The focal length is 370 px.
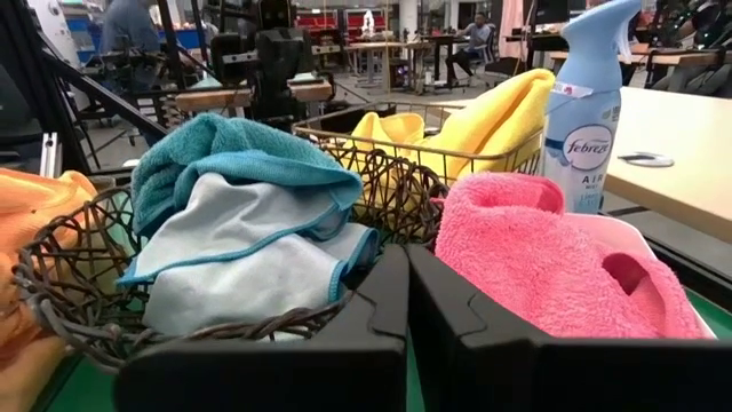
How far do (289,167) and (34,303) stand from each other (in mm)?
183

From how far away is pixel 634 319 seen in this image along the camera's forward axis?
20.1 centimetres

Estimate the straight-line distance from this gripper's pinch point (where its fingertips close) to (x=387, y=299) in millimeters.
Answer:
38

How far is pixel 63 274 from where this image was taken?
0.881 ft

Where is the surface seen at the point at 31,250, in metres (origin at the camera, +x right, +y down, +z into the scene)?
(-0.221, 0.029, 0.242)

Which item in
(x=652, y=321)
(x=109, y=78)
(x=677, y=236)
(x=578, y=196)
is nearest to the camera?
(x=652, y=321)

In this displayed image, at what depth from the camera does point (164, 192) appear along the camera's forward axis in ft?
1.05

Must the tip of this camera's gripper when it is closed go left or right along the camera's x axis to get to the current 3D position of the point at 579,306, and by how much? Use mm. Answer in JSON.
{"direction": "right", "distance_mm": 106}

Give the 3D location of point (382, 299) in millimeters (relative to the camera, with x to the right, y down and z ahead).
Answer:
(3, 18, 71)

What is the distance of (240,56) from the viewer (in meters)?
0.49

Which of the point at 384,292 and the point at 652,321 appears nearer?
the point at 384,292

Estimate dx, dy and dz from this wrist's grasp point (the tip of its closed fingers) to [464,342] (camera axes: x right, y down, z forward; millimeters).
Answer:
(5, 3, -52)

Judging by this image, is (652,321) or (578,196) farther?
(578,196)

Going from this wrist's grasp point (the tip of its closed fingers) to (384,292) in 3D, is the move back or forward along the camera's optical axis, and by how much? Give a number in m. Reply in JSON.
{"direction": "back", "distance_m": 0.035}

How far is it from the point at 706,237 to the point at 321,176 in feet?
1.61

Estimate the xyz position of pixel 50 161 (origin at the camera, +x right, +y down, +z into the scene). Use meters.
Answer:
(-0.521, -0.074, 0.605)

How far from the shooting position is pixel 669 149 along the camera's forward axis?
2.124 ft

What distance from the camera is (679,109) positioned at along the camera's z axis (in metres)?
0.92

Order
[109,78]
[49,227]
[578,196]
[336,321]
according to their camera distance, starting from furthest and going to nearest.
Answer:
[109,78] → [578,196] → [49,227] → [336,321]

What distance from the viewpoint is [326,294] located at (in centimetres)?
25.6

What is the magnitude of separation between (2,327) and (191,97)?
6.849ft

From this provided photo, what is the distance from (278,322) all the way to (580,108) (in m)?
0.30

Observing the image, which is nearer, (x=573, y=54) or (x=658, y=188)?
(x=573, y=54)

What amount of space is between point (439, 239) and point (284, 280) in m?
0.12

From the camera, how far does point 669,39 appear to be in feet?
10.88

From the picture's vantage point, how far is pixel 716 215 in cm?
42.3

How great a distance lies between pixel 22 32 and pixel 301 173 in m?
0.57
